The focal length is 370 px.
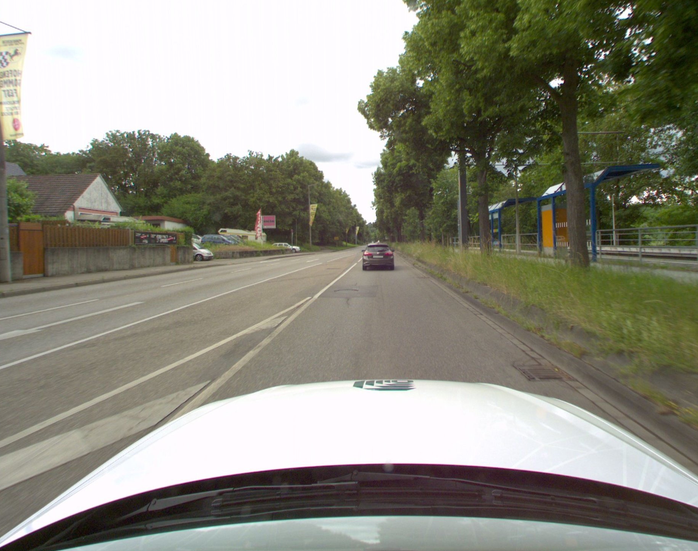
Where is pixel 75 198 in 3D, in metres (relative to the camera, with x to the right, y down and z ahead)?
(-26.71, -7.66, 38.04)

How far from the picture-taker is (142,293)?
12.1 meters

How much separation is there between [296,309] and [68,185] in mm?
42567

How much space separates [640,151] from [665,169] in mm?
2137

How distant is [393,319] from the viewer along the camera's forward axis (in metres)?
7.39

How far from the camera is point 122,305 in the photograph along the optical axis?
996 cm

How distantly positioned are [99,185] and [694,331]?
4922cm

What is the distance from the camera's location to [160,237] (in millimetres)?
24295

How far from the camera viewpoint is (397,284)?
43.1ft

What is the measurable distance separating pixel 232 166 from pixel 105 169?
21.1 meters

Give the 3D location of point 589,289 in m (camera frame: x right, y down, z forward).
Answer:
(3.38, 0.20, 4.95)

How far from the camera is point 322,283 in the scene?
14105 millimetres

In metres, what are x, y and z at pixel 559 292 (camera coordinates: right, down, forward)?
(3.39, 0.27, 5.73)

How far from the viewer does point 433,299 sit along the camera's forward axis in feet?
31.2

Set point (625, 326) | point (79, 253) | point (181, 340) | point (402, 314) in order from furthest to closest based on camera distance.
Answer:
point (79, 253) → point (402, 314) → point (181, 340) → point (625, 326)

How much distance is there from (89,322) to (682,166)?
90.2 feet

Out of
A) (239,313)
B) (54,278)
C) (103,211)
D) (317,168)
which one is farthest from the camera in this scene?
(317,168)

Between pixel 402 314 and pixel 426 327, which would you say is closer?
pixel 426 327

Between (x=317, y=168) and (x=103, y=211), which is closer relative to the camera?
(x=103, y=211)

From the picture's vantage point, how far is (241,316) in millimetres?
7956

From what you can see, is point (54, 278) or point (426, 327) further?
point (54, 278)

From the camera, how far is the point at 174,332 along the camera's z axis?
261 inches

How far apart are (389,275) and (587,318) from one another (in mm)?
12588
